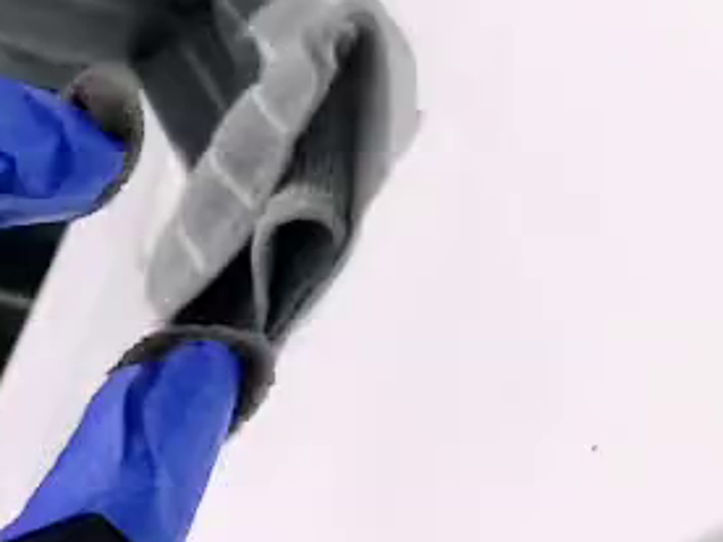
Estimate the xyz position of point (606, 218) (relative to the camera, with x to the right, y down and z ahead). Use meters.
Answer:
(0.040, -0.009, 0.195)

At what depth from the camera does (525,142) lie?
230 millimetres

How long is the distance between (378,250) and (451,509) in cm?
8.5

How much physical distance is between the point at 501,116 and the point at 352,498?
8.5 cm

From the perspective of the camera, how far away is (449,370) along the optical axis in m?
0.227

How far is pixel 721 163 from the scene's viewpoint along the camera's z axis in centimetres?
17.3

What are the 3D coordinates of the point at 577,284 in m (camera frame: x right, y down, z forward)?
(0.036, 0.002, 0.196)

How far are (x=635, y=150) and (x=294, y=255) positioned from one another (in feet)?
0.436

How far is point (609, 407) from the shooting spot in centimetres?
17.8

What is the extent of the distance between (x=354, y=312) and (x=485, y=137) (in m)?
0.058

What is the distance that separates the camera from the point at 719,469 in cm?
15.4

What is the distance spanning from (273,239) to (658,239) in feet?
0.485

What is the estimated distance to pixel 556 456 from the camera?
0.611ft

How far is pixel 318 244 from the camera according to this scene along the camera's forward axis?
302 millimetres

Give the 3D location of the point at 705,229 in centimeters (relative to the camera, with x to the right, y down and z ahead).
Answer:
(4.9, -0.6, 17.1)

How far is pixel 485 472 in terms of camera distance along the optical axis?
204 millimetres

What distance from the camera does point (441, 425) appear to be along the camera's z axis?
0.730 ft
